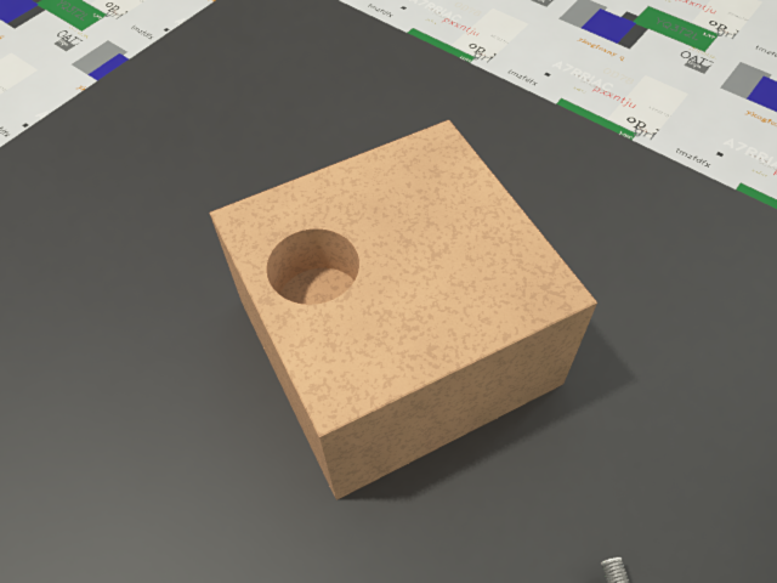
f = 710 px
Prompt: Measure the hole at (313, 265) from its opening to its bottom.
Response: 1 in

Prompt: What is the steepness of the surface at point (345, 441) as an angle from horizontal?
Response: 90 deg

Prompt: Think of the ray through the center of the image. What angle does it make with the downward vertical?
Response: 33 deg

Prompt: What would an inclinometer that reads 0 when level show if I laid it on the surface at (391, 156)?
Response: 0 deg

